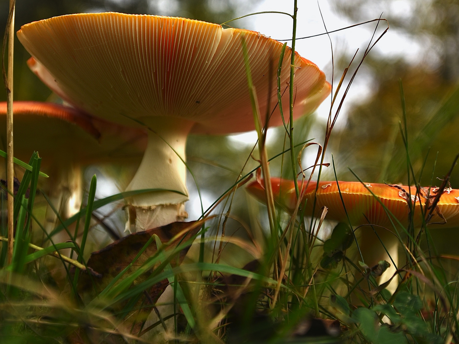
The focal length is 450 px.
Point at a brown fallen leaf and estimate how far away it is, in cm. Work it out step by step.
Location: (128, 255)
Opposite edges: (79, 293), (201, 223)
Span in the image = √((201 - 79)² + (293 - 223)²) = 141 px
Actual span ≈ 5.3 cm
Depth = focal length · actual span / span in the image = 450 · 5.3 / 141 = 16.9 cm
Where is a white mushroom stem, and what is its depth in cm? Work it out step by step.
Location: (160, 175)
Opposite edges: (150, 228), (171, 117)
Span in the image = √((171 - 150)² + (228 - 117)²) = 113 px
Actual span ≈ 5.6 cm
Depth = focal length · actual span / span in the image = 450 · 5.6 / 113 = 22.3 cm
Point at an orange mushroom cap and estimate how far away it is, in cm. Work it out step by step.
Location: (167, 69)
Opposite edges: (24, 45), (329, 91)
Span in the image = √((329 - 24)² + (91 - 45)²) = 308 px
Actual span ≈ 13.0 cm
Depth = focal length · actual span / span in the image = 450 · 13.0 / 308 = 19.0 cm
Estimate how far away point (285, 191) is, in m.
0.20
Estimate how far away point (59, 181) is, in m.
0.28
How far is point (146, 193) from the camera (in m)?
0.22
